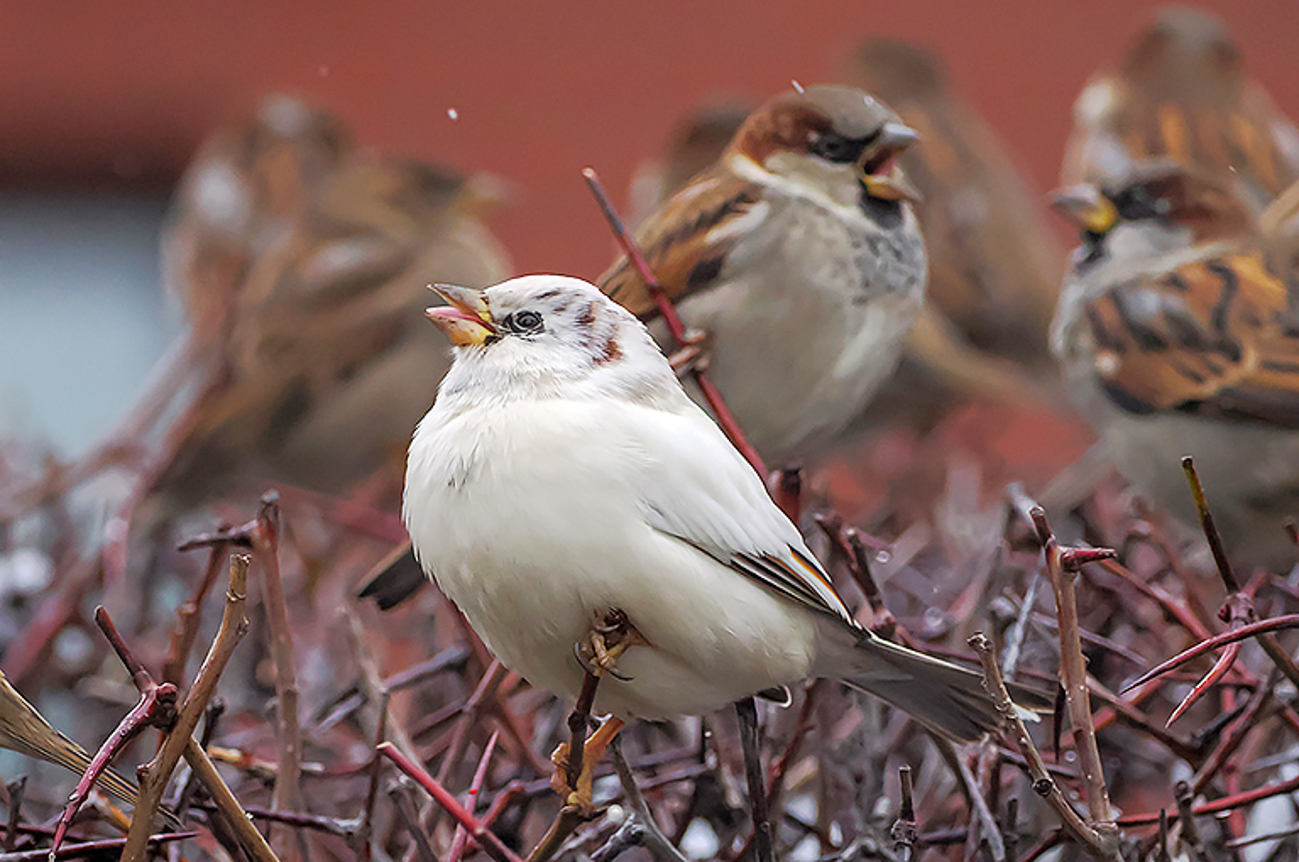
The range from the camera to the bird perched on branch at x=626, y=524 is 439 mm.
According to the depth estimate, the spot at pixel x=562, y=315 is 472 mm from the camera.
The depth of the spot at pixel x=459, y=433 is 453 mm.
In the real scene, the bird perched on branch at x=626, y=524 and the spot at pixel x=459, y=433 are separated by 40 mm, point to point.
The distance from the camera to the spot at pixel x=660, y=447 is 451 mm.
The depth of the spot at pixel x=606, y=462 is 444 mm.
